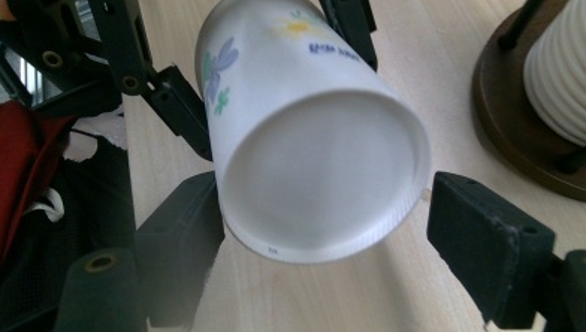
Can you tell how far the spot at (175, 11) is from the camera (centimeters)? 22.0 cm
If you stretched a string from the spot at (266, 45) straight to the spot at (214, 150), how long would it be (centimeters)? 2.8 cm
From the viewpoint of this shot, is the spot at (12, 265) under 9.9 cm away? No
